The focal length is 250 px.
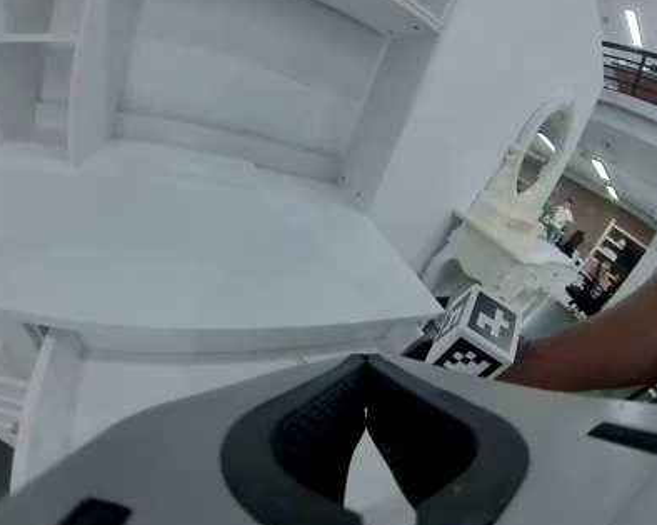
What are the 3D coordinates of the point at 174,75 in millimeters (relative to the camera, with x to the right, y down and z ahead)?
(-419, -468, 508)

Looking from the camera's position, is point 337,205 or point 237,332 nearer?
point 237,332

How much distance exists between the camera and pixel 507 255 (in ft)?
3.082

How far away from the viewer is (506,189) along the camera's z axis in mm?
1146

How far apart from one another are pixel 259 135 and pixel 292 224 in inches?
14.36

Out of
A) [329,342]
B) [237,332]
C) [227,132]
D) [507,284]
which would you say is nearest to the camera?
[237,332]

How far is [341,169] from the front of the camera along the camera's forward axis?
0.816 meters

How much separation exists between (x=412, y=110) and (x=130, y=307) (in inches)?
25.85

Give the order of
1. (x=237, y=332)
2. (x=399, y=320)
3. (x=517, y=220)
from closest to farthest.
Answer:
(x=237, y=332) → (x=399, y=320) → (x=517, y=220)

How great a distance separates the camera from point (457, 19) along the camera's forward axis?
0.554 metres

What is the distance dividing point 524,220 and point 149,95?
1.899 m

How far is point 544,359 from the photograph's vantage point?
201 mm

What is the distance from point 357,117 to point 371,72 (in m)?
0.150

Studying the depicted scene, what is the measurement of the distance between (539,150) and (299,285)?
1807mm

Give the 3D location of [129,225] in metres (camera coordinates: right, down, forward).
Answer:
(-0.306, -0.048, 0.338)

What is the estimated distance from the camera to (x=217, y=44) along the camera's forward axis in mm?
491

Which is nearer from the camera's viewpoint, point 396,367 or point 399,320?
point 396,367

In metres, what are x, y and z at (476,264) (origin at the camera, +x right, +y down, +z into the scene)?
(0.707, 0.021, 1.093)

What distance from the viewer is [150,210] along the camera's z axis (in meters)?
0.383

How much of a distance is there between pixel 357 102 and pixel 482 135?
65.7 cm

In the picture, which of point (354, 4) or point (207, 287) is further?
point (354, 4)

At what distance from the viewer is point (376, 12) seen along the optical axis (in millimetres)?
432

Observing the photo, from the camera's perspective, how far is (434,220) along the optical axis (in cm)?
117.3
